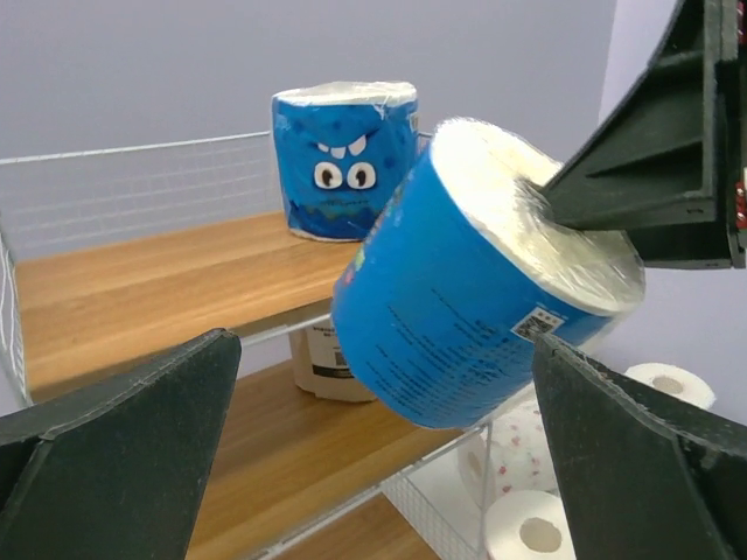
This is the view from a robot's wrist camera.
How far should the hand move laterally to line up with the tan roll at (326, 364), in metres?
Left: 0.061 metres
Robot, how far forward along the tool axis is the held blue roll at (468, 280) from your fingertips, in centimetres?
About 3.9 centimetres
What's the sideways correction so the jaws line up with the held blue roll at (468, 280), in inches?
Right: 1.2 inches
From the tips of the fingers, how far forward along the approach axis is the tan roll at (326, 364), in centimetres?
About 14.7 centimetres
